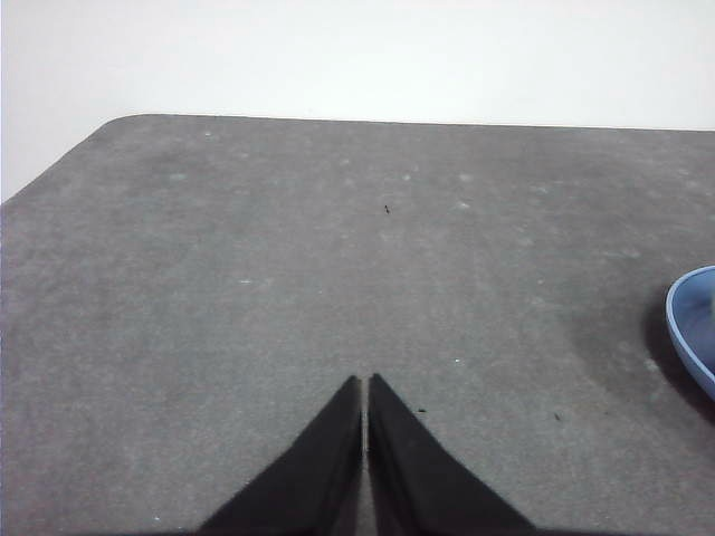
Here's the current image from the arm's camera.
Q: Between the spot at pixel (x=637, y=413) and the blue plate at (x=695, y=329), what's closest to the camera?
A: spot at pixel (x=637, y=413)
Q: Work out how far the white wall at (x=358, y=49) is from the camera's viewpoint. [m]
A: 0.649
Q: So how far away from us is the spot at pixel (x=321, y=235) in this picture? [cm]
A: 42.5
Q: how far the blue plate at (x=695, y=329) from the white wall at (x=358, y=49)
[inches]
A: 19.8
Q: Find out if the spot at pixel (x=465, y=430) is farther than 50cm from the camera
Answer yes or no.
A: no
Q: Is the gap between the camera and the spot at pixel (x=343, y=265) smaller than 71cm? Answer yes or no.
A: yes
